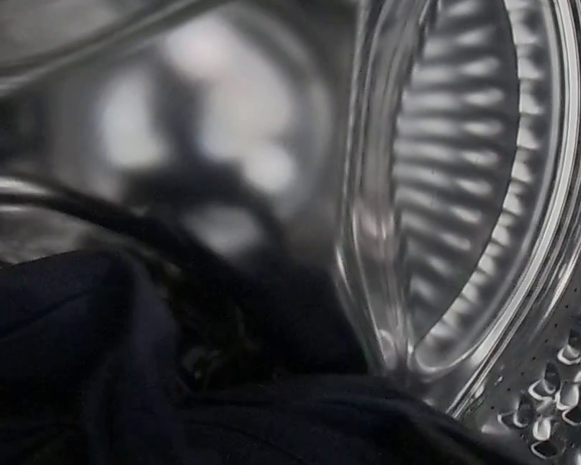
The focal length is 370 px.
Input: What's the distance between the spot at [543, 284] and the spot at [553, 281] (cm)?
Output: The segment joining the spot at [543, 284] and the spot at [553, 281] has a length of 0.7 centimetres.
Input: How much is the distance from the spot at [528, 407] to the spot at [564, 235] (cm)?
Output: The actual distance between the spot at [528, 407] and the spot at [564, 235] is close to 12.0 centimetres.
Input: camera to the spot at [564, 235] distance pls
[cm]
Output: The estimated depth of the spot at [564, 235] from the camera is 23.3 centimetres.
Input: Are the camera and the spot at [508, 342] separated by more than 10 centimetres? Write 1 for yes and 0 for no.
Output: 1
